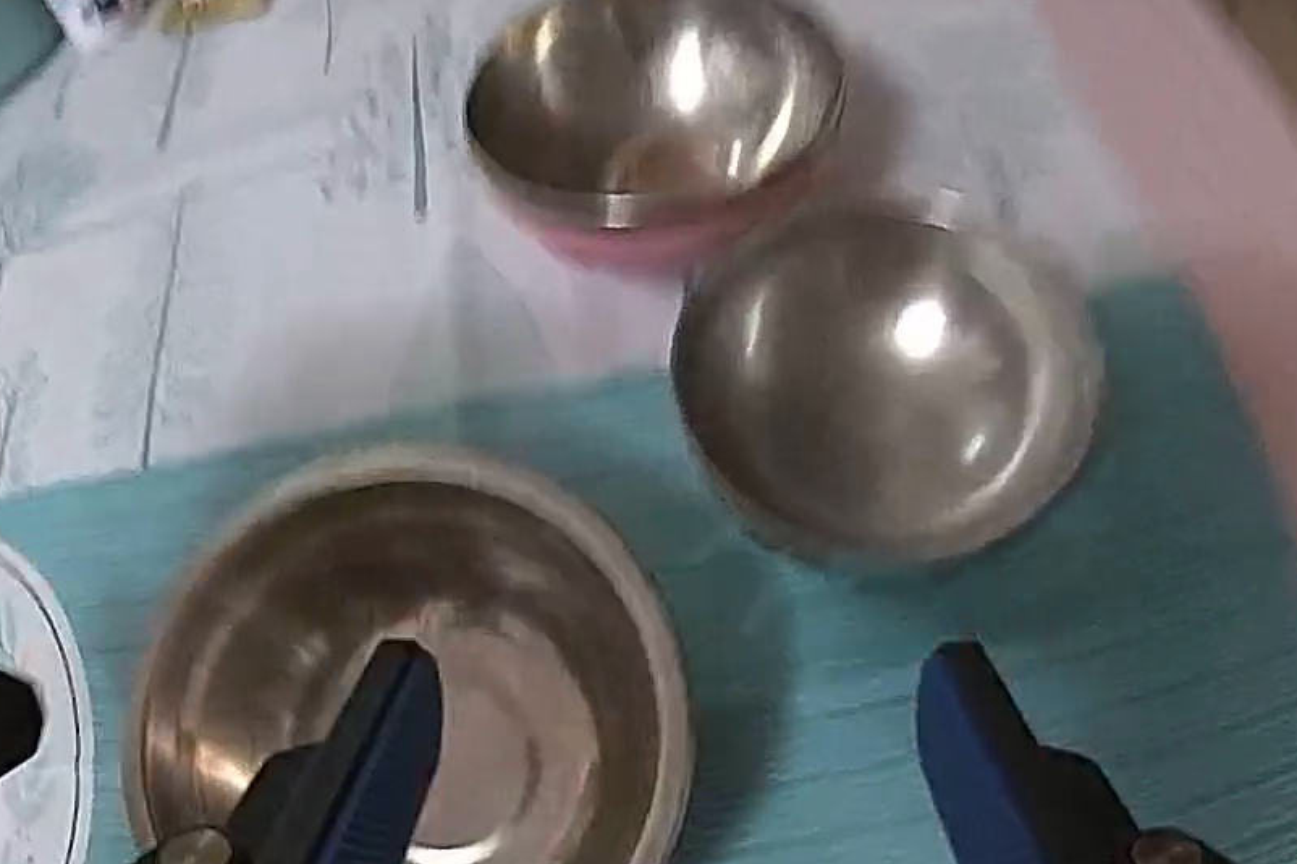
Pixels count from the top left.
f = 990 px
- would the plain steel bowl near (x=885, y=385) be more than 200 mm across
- No.
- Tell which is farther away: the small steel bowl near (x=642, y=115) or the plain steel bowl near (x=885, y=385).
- The small steel bowl.
